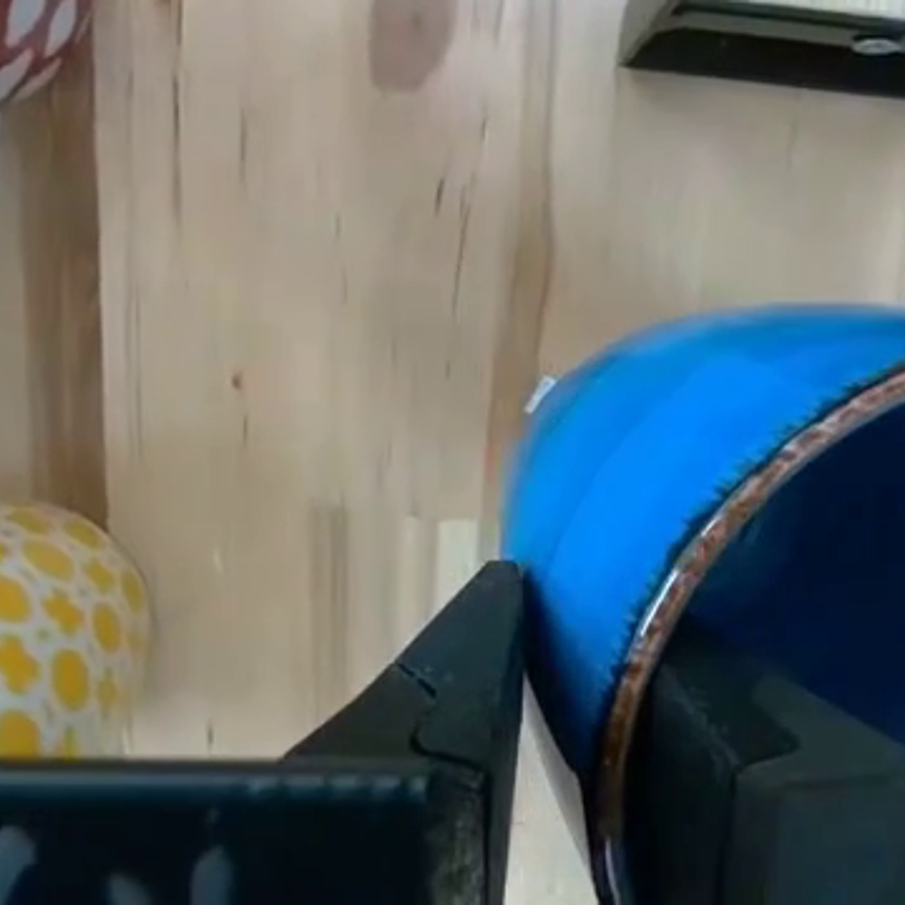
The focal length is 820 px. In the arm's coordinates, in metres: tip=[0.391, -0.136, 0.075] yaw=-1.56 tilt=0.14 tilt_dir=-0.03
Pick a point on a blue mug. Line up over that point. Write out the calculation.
Blue mug: pixel (888, 554)
Spot straight below the gripper: (566, 602)
Error right in the image ≈ 0.058 m
Error up in the image ≈ -0.003 m
Image right, in the arm's axes = (cos(yaw), sin(yaw)) = (cos(-1.56), sin(-1.56)) = (0.011, -1.000)
Image up, in the arm's axes = (-sin(yaw), cos(yaw)) = (1.000, 0.011)
Move = error right × image right + error up × image up = 0.058 × (0.011, -1.000) + (-0.003) × (1.000, 0.011) = (-0.002, -0.058) m
Target = tip + move = (0.391, -0.136) + (-0.002, -0.058) = (0.389, -0.194) m
Distance to move = √((-0.002)² + (-0.058)²) = 0.058 m
Lined up already (within 0.02 m)? 0.058 ≥ 0.02, so no
